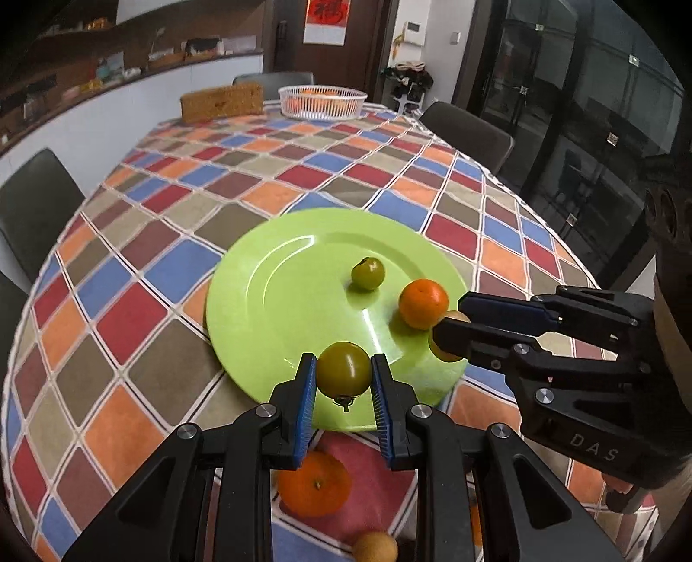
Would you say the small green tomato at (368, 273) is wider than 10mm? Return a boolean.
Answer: true
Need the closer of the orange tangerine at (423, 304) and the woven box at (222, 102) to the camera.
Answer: The orange tangerine, I think.
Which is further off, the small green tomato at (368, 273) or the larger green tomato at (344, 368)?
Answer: The small green tomato is the farther one.
